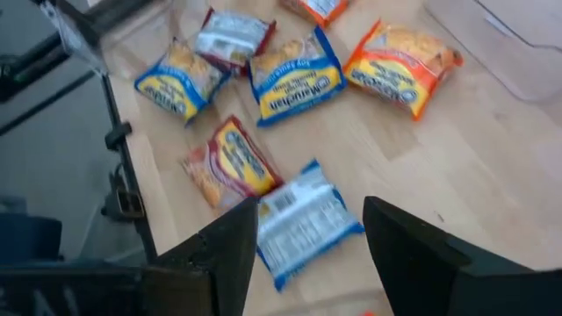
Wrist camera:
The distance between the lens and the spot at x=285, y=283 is 14.7 in.
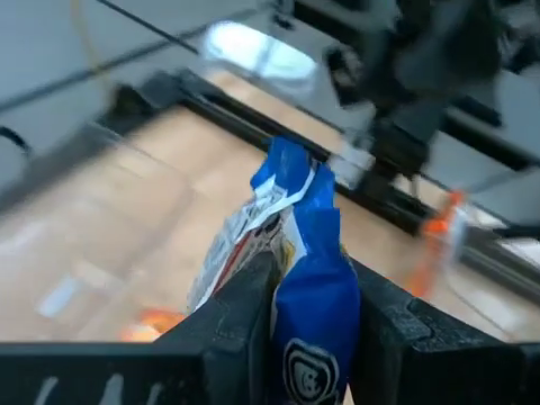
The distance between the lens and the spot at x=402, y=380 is 2.4 in.
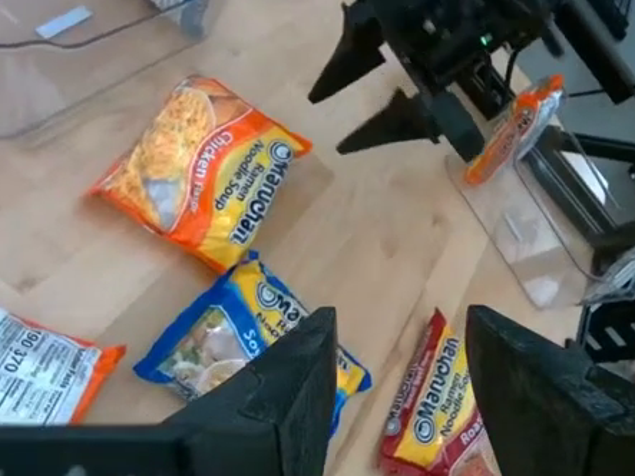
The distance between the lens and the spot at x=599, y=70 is 33.0 in.
